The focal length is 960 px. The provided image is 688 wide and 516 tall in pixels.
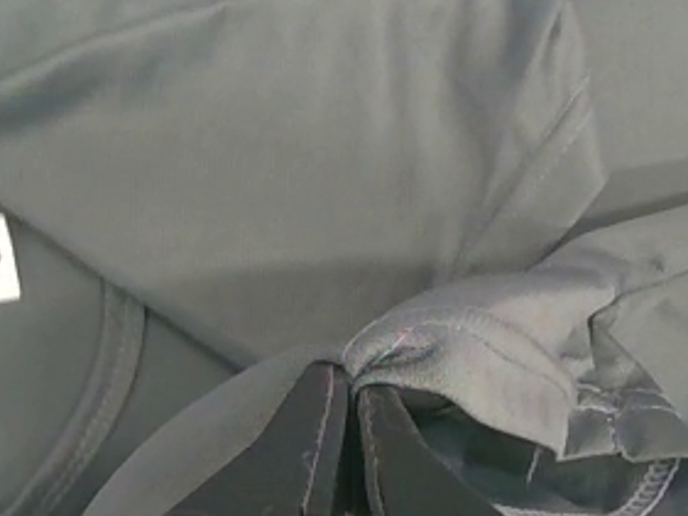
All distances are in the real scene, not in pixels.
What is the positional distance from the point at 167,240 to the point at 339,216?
0.050 m

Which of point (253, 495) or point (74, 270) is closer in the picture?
point (253, 495)

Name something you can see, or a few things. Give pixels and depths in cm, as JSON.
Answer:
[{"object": "shirt", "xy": [400, 50], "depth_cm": 27.7}]

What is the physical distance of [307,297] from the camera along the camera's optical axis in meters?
0.287

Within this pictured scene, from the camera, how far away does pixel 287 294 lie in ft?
0.937

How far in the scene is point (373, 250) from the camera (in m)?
0.287

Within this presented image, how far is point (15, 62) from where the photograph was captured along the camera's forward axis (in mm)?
258

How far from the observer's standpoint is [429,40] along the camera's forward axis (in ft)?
0.911

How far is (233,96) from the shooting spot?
272 millimetres

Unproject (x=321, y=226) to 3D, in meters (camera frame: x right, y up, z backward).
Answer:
(-0.006, 0.009, -0.283)

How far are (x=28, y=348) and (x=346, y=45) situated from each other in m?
0.126

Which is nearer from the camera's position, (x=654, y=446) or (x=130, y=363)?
(x=654, y=446)

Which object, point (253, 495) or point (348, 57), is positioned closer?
point (253, 495)

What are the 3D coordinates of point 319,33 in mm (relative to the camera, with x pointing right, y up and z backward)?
(-7, 63, -272)

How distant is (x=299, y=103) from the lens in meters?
0.275

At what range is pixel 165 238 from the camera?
0.276m

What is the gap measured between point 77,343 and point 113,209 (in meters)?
0.041

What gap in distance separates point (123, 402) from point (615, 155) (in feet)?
0.545
